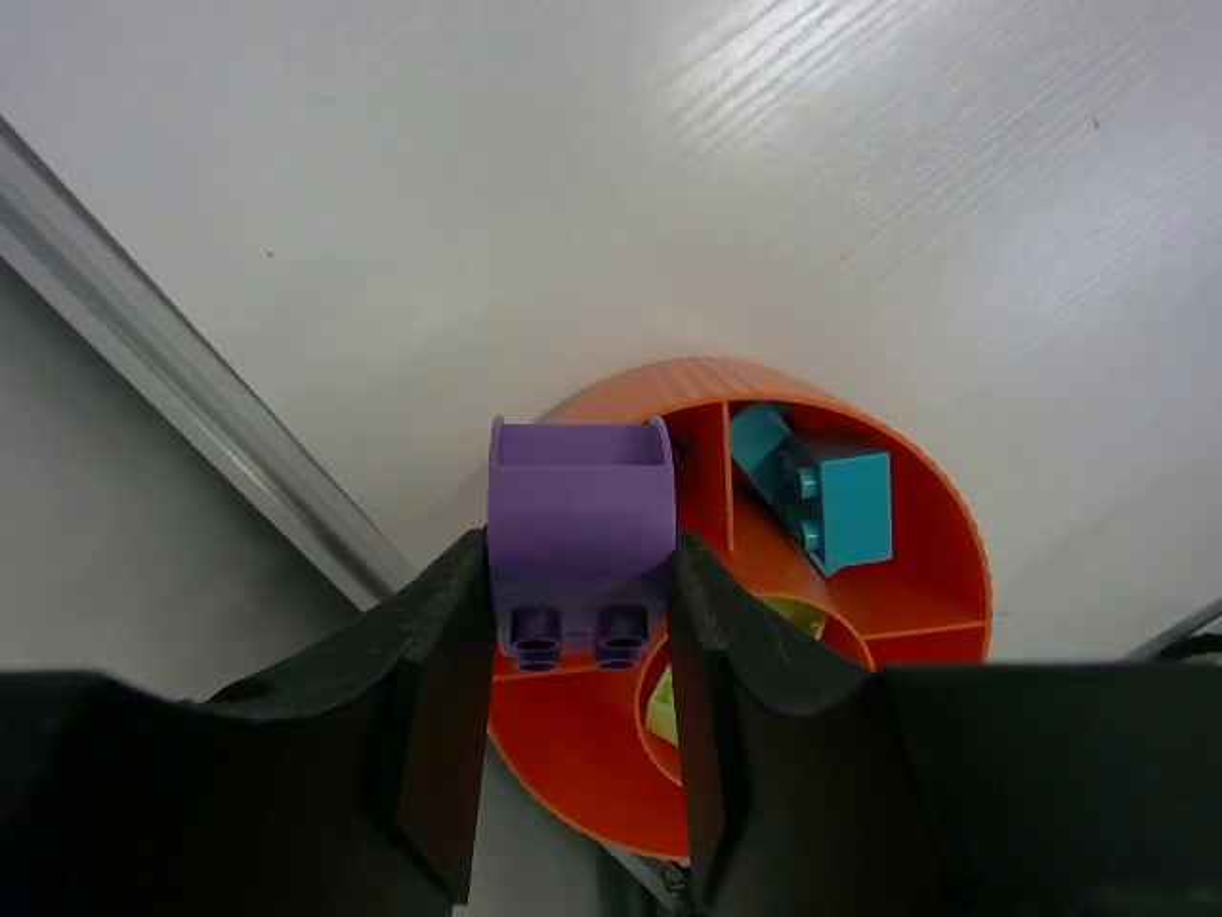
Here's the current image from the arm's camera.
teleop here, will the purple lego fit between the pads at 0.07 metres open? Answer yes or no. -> Yes.
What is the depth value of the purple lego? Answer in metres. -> 0.133 metres.
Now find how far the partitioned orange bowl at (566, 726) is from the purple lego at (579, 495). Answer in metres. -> 0.135 metres.
